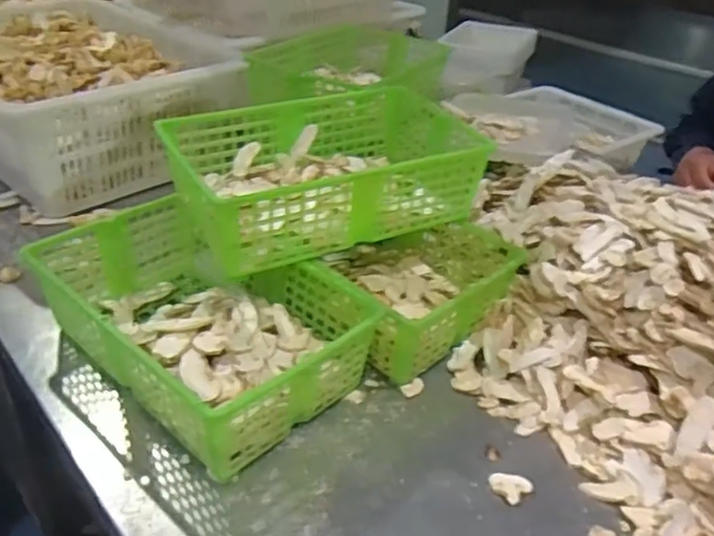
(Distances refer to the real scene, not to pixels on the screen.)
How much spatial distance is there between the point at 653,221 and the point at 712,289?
4.12 inches

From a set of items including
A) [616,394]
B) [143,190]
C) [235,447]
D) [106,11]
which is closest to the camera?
[235,447]

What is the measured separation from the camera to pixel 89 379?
2.234ft

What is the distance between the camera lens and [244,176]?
0.784 metres

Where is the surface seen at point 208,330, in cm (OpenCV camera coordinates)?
(-15.5, 6.5, 68.1)

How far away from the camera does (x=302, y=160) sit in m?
0.813

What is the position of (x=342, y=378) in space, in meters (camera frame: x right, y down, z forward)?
(-0.015, 0.113, 0.662)

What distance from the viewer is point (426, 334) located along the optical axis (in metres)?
0.673

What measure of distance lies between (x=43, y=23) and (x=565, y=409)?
3.484 ft

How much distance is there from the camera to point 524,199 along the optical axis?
872mm

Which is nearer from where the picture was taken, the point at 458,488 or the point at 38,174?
the point at 458,488

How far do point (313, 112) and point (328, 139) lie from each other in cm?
4.5

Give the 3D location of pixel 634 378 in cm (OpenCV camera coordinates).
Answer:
(29.0, 11.6, 67.6)

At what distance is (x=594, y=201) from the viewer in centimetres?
79.3

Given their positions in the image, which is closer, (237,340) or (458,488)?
(458,488)

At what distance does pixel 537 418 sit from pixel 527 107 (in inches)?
29.67

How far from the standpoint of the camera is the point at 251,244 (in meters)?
0.662

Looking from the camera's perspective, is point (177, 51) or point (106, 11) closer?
point (177, 51)

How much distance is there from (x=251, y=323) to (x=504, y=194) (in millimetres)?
430

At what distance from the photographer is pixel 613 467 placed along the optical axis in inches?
24.07

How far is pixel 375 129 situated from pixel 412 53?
12.69 inches

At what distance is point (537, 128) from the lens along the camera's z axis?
102.9cm

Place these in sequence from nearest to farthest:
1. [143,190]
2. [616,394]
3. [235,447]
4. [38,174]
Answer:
[235,447] < [616,394] < [38,174] < [143,190]
